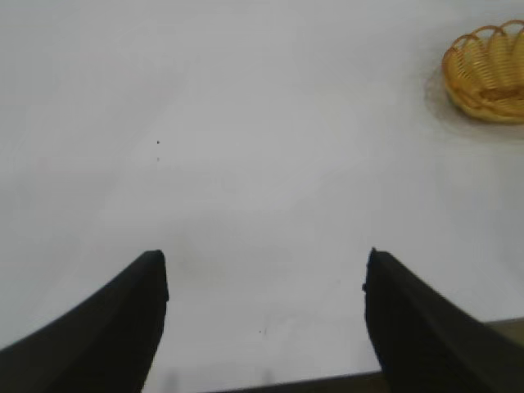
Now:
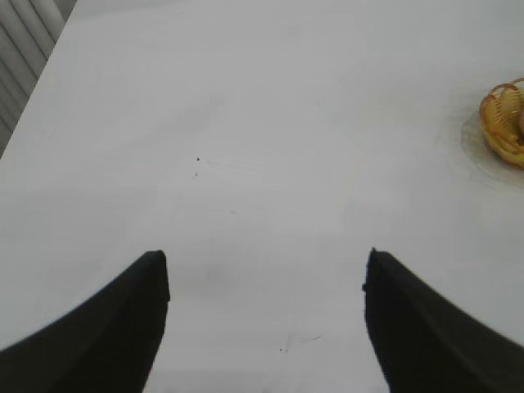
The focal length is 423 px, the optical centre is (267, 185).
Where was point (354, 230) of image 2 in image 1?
[325, 201]
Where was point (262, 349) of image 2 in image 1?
[241, 333]
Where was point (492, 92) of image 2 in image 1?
[454, 45]
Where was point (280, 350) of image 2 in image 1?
[260, 331]
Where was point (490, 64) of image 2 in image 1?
[448, 14]
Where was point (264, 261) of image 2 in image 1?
[236, 243]
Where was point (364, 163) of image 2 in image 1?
[330, 130]
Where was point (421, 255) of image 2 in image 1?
[392, 220]
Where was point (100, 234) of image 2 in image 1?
[58, 232]
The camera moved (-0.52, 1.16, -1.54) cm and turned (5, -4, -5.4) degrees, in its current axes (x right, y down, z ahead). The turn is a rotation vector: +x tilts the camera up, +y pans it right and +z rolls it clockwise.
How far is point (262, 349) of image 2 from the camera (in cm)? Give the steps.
Same point in image 1: (241, 333)
Lens distortion: small
With the camera's turn undone = (241, 333) rotated by (-5, 4, 5.4) degrees = (254, 373)
Parallax in y = 373 − 349 = 24 px
Pixels from centre = 373 − 185 = 188 px
Depth = (focal length × move down − pixels from centre × move ahead) ÷ parallax = (423 × 1.16 − 188 × (-1.54)) ÷ 24 = (490.68 − (-289.52)) ÷ 24 = 780.2 ÷ 24 = 32.5 cm
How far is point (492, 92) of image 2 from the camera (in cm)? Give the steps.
Same point in image 1: (454, 45)
Lens distortion: small
With the camera's turn undone = (454, 45) rotated by (-5, 4, 5.4) degrees = (497, 100)
Parallax in y = 100 − 92 = 8 px, too small to triangulate
Depth by eye ≈ 42.0 cm
